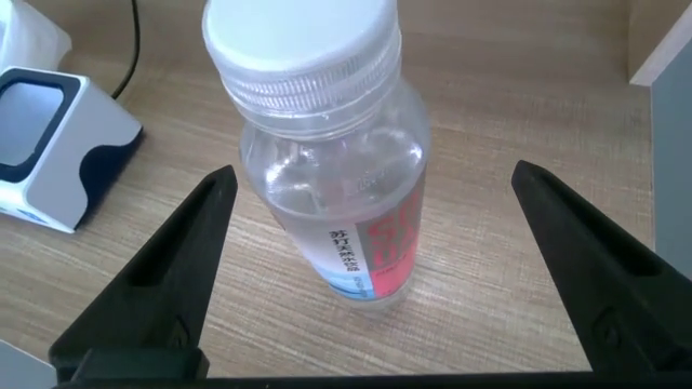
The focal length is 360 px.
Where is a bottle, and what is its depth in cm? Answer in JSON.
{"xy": [306, 53], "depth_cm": 6.0}
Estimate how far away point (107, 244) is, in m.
0.281
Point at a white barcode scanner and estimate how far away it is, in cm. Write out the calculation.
Location: (70, 134)
Endpoints: (71, 75), (71, 231)
Size in pixels = 231 - 75 = 156 px
True size ≈ 12.3 cm
Depth = focal length × true size / size in pixels = 360 × 12.3 / 156 = 28.4 cm
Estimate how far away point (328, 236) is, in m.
0.104
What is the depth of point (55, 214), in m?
0.268
